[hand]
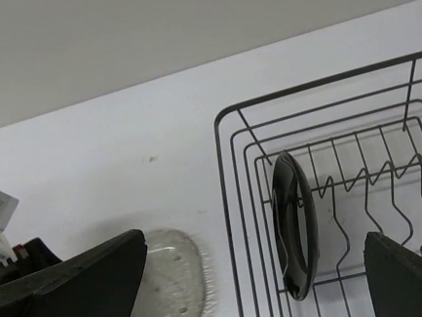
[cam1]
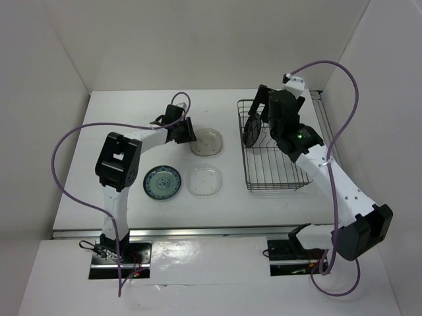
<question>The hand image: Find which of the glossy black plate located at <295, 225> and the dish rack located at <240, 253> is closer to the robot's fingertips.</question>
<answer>glossy black plate</answer>
